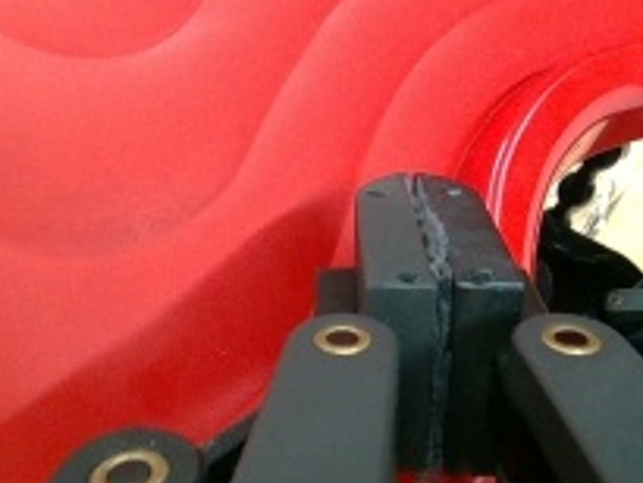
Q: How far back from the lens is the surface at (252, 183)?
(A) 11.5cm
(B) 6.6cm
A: A
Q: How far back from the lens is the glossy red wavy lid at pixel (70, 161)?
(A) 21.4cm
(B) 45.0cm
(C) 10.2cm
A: C
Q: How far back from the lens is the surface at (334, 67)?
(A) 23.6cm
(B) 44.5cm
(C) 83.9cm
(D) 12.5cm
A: D
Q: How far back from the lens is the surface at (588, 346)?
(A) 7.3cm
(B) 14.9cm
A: A
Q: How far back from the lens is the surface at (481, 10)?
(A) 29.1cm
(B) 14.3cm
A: B
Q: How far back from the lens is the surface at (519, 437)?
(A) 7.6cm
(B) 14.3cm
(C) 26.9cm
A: A
